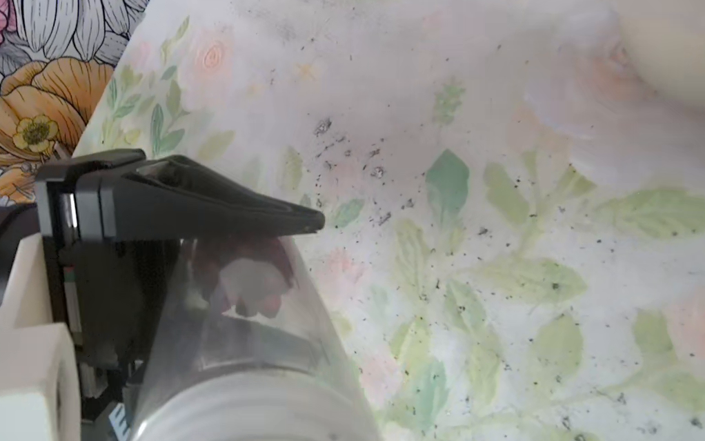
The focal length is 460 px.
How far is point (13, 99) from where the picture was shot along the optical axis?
21.25 inches

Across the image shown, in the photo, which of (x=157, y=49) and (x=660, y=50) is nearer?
(x=660, y=50)

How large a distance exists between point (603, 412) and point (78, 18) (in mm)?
659

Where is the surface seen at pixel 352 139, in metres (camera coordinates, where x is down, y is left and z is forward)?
(-0.063, 0.004, 0.397)

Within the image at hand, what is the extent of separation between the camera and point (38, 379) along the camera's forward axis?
0.293ft

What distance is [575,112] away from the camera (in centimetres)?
32.9

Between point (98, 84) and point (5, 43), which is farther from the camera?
point (98, 84)

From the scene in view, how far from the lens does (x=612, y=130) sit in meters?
0.318

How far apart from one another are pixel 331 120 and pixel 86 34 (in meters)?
0.405

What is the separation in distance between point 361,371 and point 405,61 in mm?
229

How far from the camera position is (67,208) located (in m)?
0.149

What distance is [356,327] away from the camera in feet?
1.202

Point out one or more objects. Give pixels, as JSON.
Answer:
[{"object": "dark reddish dried flower tea", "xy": [239, 272]}, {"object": "slim clear cylindrical jar", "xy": [247, 423]}]

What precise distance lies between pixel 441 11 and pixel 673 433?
0.289 metres

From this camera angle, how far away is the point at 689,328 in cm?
28.6

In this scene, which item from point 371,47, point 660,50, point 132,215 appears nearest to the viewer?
point 132,215

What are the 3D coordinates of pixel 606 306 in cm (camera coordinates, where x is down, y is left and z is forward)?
(4.6, -13.9, 30.3)

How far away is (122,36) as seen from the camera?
604 millimetres
